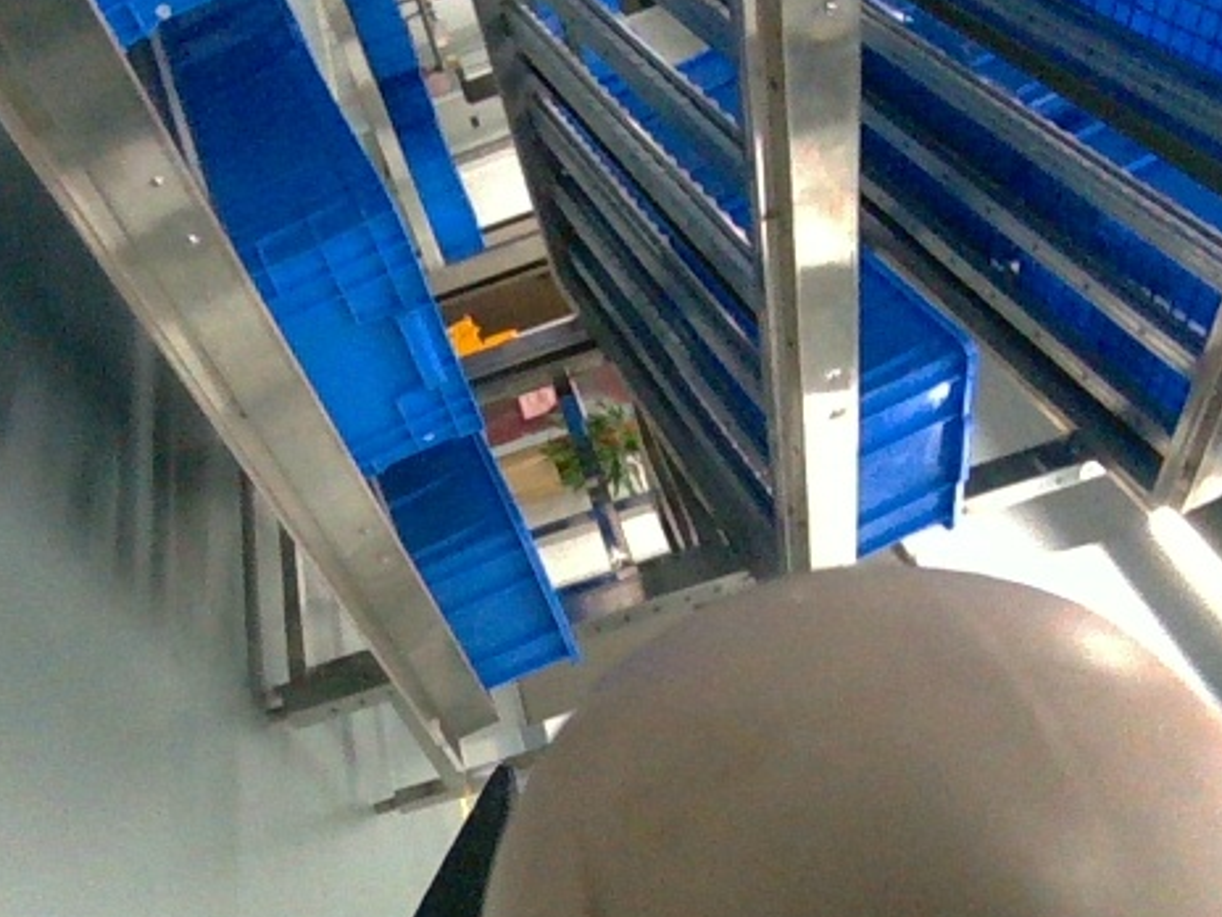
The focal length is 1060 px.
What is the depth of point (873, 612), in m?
0.09
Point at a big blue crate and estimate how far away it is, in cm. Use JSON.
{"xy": [459, 523], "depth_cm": 134.3}
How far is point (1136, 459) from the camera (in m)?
1.51
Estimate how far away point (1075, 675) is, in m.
0.08
